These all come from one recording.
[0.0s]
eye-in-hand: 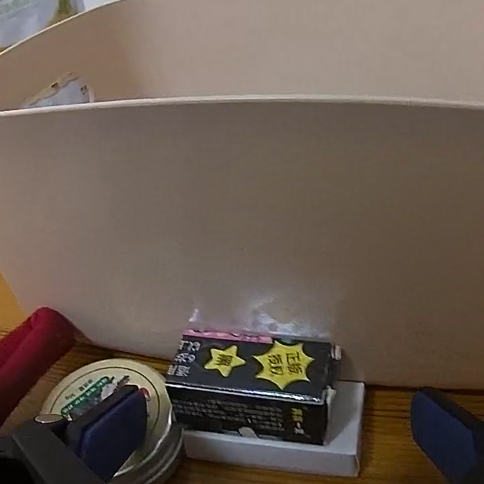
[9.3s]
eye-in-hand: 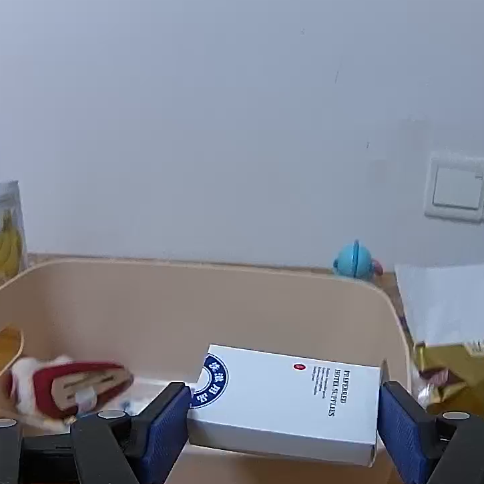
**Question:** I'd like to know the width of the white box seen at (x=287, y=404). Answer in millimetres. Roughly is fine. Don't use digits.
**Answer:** Twenty-eight millimetres.

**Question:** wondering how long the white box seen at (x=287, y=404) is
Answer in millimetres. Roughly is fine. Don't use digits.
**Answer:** Fifty millimetres.

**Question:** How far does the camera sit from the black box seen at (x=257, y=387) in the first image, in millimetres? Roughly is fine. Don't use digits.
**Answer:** One hundred forty millimetres.

